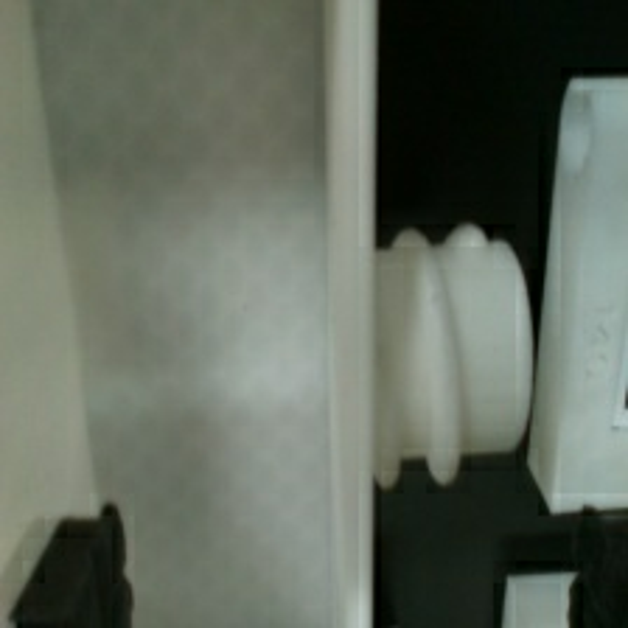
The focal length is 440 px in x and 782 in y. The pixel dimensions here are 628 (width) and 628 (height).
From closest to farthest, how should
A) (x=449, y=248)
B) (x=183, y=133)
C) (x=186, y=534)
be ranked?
(x=449, y=248), (x=183, y=133), (x=186, y=534)

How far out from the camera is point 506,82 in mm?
96

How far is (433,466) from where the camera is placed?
0.230 ft

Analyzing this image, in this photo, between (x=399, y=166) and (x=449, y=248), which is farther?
(x=399, y=166)

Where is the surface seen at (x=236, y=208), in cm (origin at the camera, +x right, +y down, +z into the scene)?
(-1.8, -1.2, 9.8)

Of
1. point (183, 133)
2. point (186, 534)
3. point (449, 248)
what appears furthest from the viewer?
point (186, 534)

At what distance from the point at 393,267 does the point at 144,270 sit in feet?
0.195

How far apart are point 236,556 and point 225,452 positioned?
0.018 metres

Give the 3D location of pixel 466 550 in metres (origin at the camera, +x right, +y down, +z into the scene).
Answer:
(0.040, 0.037, 0.120)

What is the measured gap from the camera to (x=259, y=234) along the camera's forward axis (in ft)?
0.326

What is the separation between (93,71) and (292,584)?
8.4cm

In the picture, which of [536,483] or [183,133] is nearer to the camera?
[183,133]

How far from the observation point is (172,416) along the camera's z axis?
0.354 ft

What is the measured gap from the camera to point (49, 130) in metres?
0.093

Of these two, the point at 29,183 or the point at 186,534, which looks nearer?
the point at 29,183

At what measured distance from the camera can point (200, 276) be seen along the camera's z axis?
0.330 feet

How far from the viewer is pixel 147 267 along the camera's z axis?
100 mm

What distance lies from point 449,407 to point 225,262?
55mm

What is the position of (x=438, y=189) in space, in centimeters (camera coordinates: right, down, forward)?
(2.7, -1.5, 10.0)

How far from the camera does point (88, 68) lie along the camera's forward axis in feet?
0.299

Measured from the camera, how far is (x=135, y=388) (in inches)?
4.16

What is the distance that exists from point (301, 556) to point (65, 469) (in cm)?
5.8

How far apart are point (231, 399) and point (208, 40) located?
46 mm
